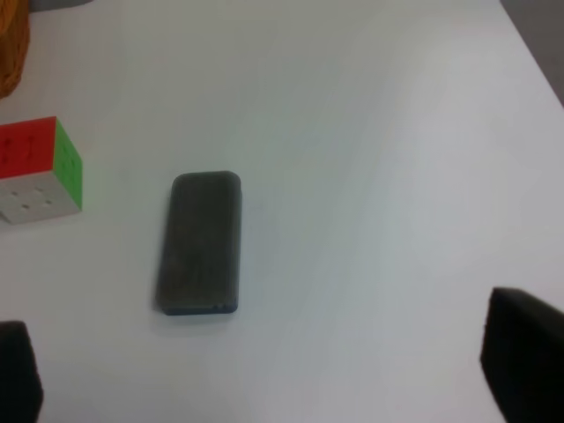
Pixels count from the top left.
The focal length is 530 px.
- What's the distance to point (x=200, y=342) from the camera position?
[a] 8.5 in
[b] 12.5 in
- b
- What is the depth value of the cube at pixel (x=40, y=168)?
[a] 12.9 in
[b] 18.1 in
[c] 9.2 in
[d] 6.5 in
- a
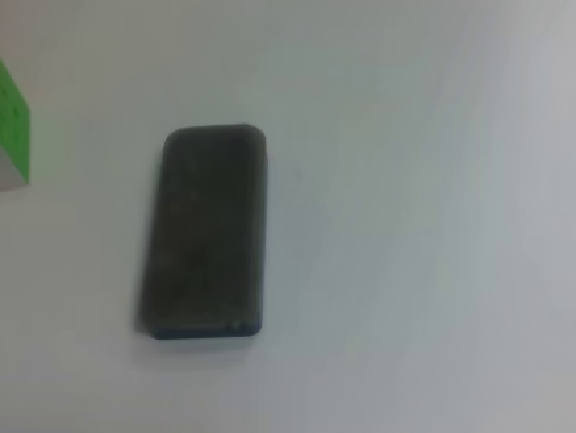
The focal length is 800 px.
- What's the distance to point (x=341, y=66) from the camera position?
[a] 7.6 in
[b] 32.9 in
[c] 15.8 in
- c
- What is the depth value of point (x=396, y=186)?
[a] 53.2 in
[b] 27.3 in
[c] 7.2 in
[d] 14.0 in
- d
